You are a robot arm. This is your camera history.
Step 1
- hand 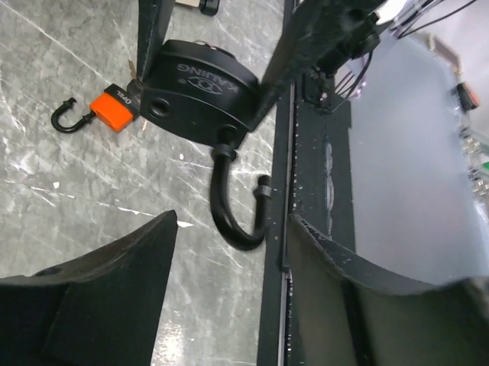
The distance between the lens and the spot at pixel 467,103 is 82 cm.
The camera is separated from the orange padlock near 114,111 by 34 cm.
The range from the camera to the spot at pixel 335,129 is 53 cm.
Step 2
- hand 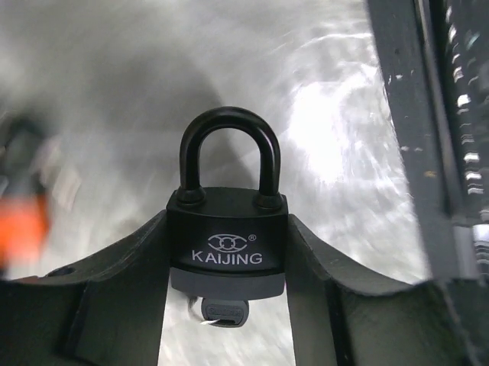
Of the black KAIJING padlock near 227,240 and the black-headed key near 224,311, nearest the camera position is the black KAIJING padlock.
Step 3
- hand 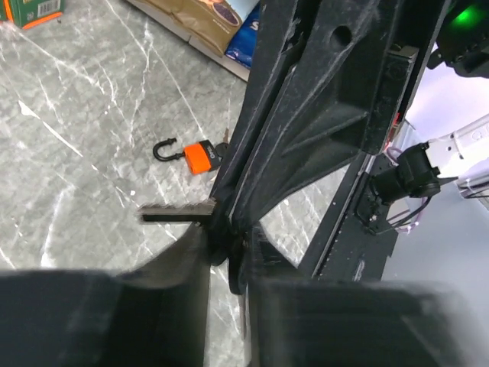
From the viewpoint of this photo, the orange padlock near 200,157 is 43 cm away.
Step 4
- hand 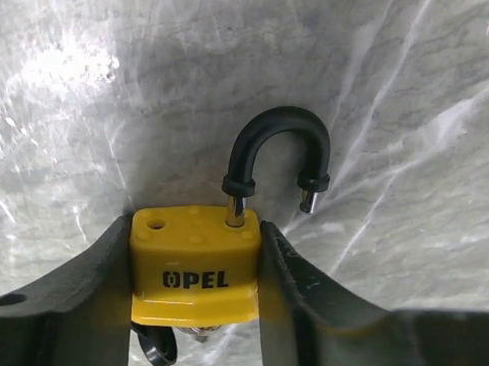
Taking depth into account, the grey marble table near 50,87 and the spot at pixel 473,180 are 15 cm apart.
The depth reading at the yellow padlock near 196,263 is 13 cm.
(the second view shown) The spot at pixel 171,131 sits 17 cm from the camera.
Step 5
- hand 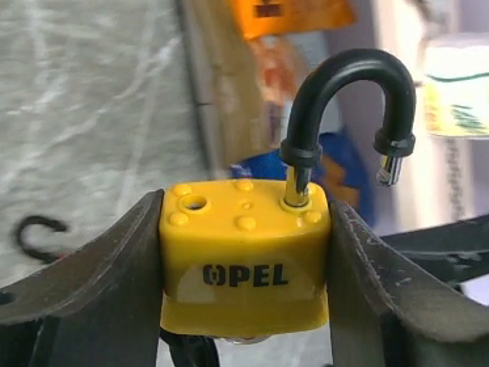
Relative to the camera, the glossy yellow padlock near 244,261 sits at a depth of 13 cm.
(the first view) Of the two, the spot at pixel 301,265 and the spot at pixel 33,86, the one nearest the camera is the spot at pixel 301,265.
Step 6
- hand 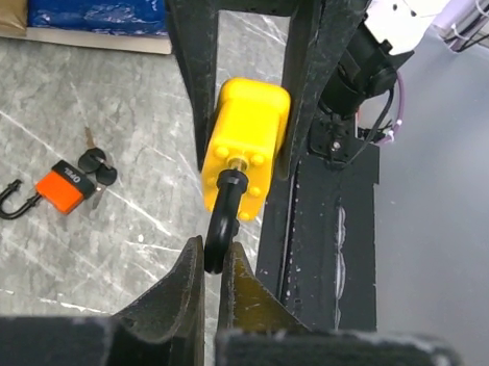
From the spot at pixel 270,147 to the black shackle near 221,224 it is 3 cm.
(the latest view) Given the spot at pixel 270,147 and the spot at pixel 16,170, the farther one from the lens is the spot at pixel 16,170.
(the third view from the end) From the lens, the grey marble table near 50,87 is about 11 cm away.
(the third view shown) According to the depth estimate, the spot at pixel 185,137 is 46 cm from the camera.
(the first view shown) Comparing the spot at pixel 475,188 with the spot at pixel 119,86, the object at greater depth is the spot at pixel 475,188.
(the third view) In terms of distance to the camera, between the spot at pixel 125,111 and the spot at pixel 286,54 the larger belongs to the spot at pixel 125,111.
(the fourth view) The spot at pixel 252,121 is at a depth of 12 cm.
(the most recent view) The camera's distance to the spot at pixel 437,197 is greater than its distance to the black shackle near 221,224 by 47 cm.
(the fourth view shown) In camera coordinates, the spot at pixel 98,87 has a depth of 12 cm.
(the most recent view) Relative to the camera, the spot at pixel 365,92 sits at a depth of 53 cm.
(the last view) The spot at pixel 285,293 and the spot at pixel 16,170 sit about 32 cm from each other.
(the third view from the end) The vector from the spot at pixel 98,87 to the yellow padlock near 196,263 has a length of 6 cm.
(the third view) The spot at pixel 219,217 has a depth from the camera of 12 cm.
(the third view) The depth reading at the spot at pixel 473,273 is 68 cm.
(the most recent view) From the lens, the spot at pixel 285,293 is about 46 cm away.
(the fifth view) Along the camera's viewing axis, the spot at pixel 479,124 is 44 cm out.
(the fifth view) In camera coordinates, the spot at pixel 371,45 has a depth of 75 cm.
